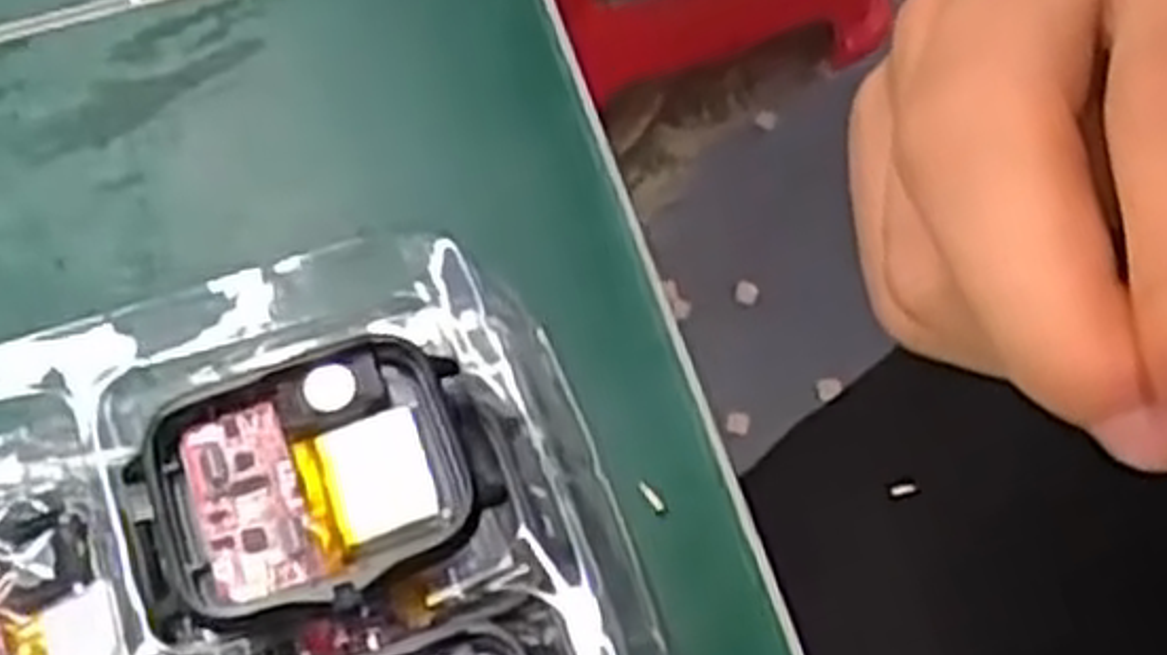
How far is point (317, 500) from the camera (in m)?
0.20
